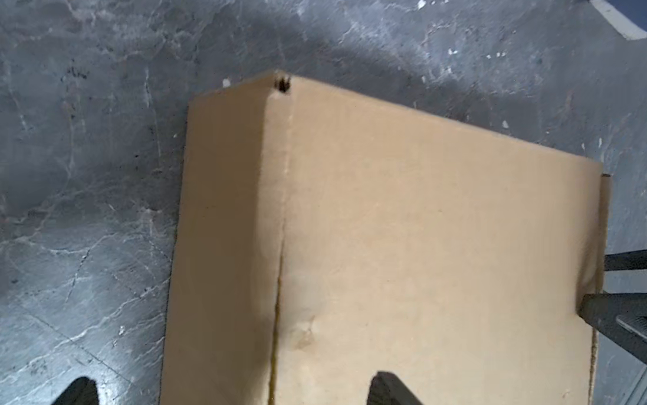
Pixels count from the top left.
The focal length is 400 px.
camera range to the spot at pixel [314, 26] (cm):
17.6
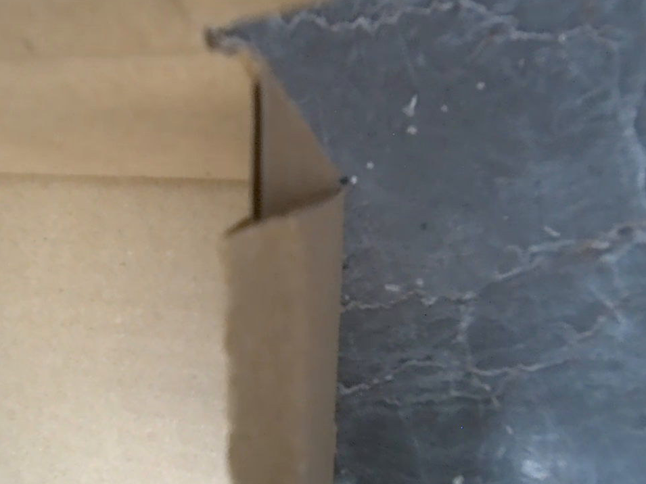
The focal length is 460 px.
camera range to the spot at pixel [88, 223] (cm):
9.4
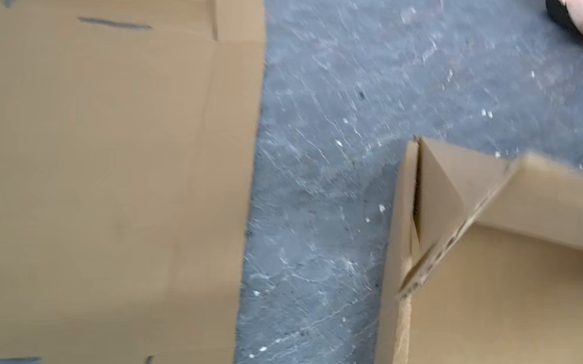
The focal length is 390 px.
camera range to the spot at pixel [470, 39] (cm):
44.5
